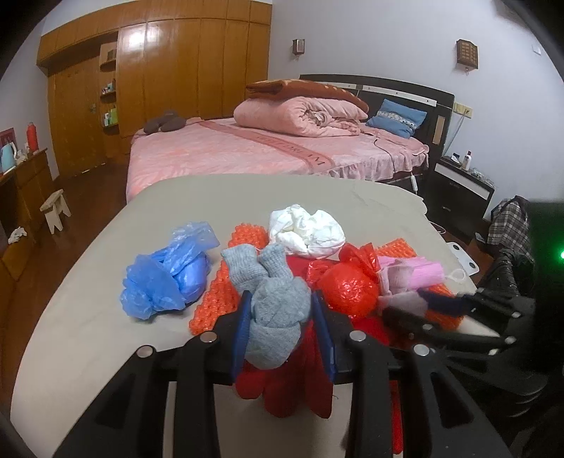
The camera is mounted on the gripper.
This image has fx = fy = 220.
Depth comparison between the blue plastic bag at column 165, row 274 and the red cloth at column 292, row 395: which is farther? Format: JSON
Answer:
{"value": "blue plastic bag"}
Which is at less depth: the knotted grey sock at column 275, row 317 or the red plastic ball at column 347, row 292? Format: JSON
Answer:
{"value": "knotted grey sock"}
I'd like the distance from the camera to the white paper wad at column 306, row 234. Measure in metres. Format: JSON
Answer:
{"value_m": 0.200}
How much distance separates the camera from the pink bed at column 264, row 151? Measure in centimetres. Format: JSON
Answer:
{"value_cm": 79.9}
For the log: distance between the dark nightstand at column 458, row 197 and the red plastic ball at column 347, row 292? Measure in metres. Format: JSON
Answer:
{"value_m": 1.549}
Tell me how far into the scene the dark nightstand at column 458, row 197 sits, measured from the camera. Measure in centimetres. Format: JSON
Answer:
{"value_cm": 110.8}
